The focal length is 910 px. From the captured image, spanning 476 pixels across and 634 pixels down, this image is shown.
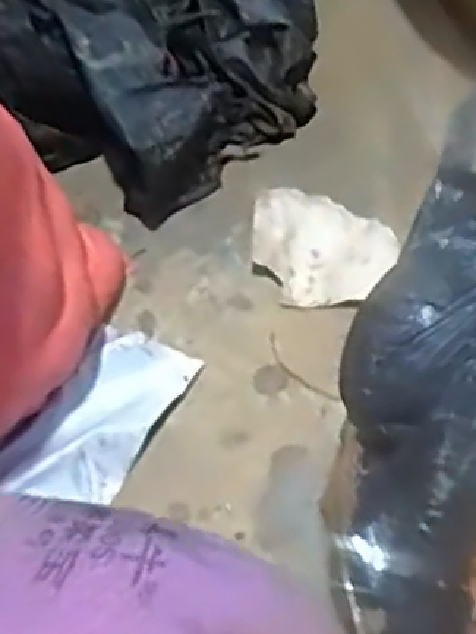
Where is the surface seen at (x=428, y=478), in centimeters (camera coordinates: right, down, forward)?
(8.6, 7.2, 41.6)

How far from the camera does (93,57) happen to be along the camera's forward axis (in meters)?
0.783

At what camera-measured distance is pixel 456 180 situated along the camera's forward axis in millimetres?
473

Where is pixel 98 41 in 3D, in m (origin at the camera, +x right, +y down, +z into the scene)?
(-0.124, -0.245, 0.800)

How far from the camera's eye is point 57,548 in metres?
0.235

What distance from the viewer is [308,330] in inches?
31.02

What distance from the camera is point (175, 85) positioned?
788mm

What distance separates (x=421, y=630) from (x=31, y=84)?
0.606 metres

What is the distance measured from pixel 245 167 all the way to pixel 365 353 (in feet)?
1.580

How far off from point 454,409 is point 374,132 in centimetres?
50.2

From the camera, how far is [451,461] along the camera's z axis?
410 millimetres

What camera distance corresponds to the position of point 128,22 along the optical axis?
80.2 centimetres

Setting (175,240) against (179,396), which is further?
(175,240)

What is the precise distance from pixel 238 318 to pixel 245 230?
8.6cm

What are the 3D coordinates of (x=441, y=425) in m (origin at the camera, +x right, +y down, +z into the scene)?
(0.092, 0.049, 0.414)

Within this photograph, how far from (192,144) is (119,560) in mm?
602

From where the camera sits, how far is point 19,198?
619 millimetres

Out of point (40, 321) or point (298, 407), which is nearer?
point (40, 321)

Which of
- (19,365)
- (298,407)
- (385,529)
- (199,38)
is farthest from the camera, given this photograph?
(199,38)

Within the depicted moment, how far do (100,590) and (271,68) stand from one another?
700mm

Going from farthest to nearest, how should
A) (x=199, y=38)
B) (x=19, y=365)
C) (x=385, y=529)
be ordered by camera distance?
(x=199, y=38), (x=19, y=365), (x=385, y=529)

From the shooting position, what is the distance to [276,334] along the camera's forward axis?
2.602ft

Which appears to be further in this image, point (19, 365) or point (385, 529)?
point (19, 365)
